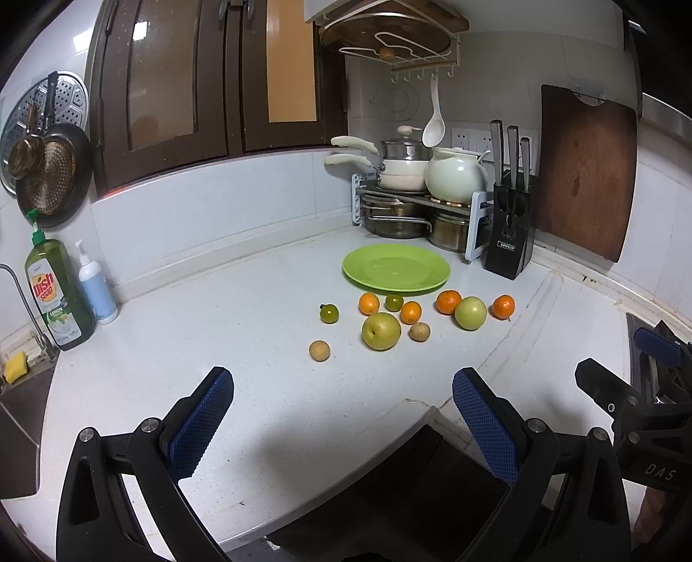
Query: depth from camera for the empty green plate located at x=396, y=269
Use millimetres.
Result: About 543 mm
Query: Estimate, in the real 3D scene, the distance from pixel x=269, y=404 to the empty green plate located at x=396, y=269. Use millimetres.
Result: About 375 mm
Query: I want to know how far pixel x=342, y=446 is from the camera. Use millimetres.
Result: About 226 mm
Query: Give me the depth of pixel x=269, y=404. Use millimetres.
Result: About 272 mm
